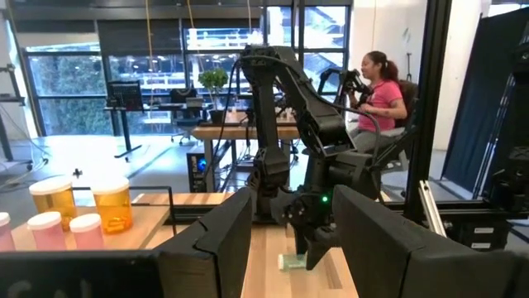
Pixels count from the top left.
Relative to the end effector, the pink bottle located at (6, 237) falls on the left.
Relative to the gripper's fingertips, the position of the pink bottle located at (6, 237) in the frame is lower.
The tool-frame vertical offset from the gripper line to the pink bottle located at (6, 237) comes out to 0.12m down.
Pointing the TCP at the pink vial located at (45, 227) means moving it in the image down.
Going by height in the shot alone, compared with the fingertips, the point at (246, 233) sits lower.
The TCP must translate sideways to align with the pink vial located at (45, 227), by 0.24m left.
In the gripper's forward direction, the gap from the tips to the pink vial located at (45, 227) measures 0.13m.
